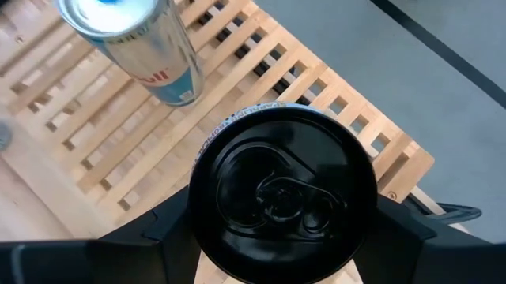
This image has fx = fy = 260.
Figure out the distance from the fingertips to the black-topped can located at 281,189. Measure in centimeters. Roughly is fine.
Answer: 3 centimeters
